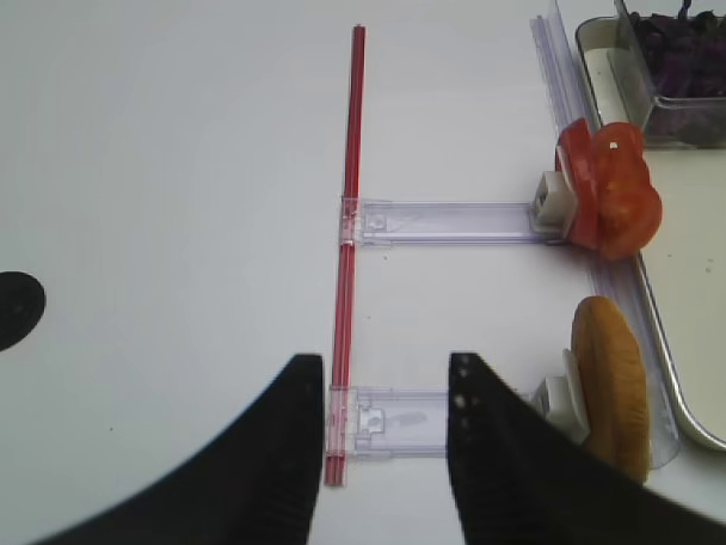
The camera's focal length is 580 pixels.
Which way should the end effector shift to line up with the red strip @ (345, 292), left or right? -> left
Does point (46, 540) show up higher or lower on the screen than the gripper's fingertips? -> lower
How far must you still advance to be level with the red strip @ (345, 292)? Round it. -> 0.25 meters
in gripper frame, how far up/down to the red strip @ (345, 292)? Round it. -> 0.09 meters down
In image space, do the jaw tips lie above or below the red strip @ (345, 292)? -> below
